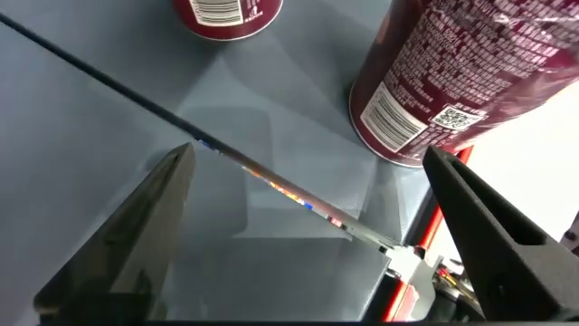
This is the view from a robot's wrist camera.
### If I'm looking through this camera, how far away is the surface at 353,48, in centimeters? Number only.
17.6

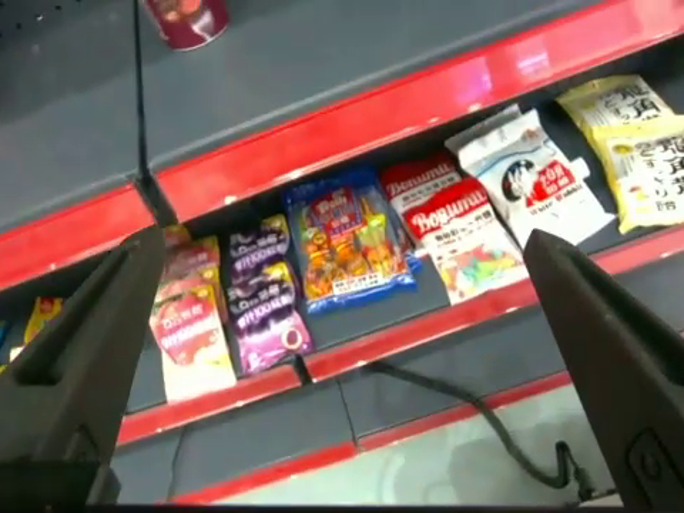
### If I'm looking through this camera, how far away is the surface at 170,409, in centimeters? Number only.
69.3

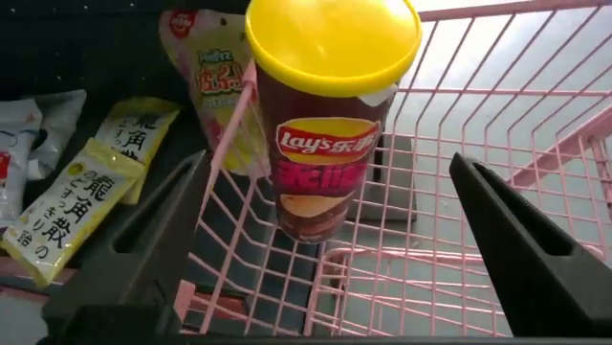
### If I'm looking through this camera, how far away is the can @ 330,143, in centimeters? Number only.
14.1

